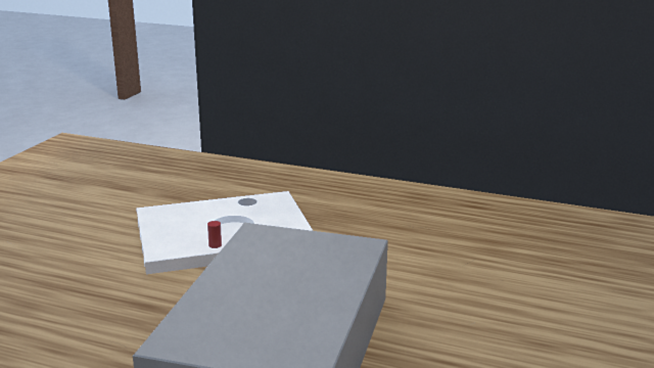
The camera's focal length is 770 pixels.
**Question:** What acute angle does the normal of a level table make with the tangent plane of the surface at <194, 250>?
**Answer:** 88 degrees.

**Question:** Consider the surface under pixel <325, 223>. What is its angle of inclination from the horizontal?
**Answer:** 0 degrees.

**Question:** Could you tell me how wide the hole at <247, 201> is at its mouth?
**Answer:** 1.7 cm.

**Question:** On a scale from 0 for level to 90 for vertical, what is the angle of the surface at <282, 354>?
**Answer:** 0 degrees.

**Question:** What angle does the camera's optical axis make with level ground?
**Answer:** 23 degrees.

